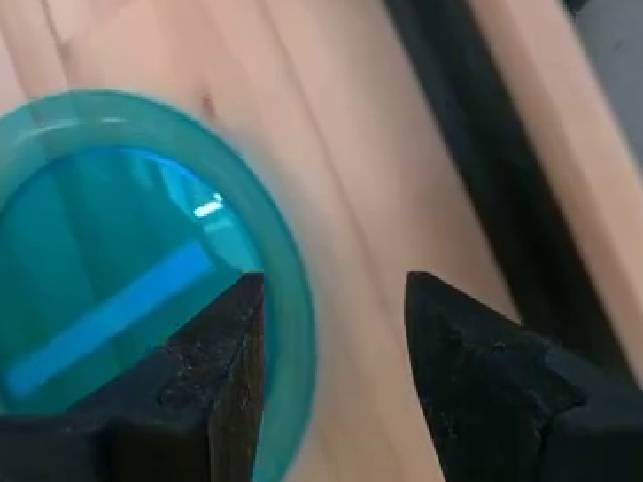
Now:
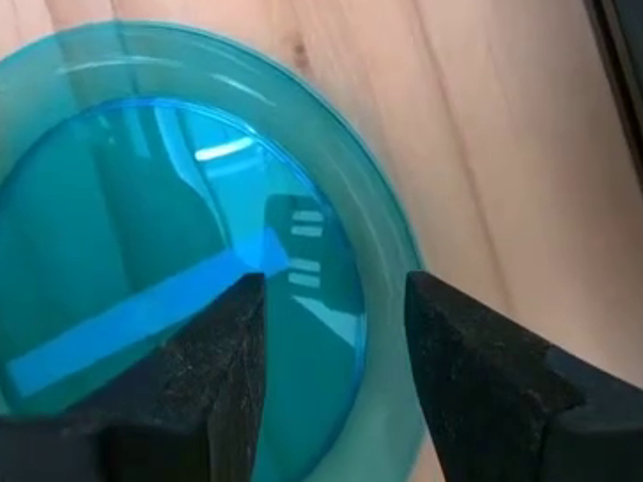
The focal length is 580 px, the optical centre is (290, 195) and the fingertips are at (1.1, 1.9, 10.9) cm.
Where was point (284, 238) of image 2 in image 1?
[209, 253]
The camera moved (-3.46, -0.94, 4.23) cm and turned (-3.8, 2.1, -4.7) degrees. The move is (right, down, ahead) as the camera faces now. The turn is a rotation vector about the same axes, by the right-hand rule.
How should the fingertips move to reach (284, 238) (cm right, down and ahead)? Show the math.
Match in image 1: (209, 253)
Lens distortion: small
With the camera's turn undone = (209, 253) rotated by (3.8, -2.1, 4.7) degrees = (185, 207)
Shift in x = 185 - 284 = -99 px
Pixels from centre = 185 - 290 = -105 px
Depth = (focal length * move right - pixels from centre * move ahead) / shift = (580 * (-3.46) - (-105) * 4.23) / (-99) = (-2006.8 - (-444.15)) / (-99) = -1562.65 / (-99) = 15.8 cm
Right of the camera = (x - centre x) * depth / focal length = (284 - 290) * 15.8 / 580 = -0.2 cm
Down from the camera = (y - centre y) * depth / focal length = (238 - 195) * 15.8 / 580 = 1.2 cm
From the fingertips = (right, down, depth) - fingertips = (-0.2, 1.2, 15.8) - (1.1, 1.9, 10.9) = (-1.3, -0.7, 4.9) cm
Between the fingers? no
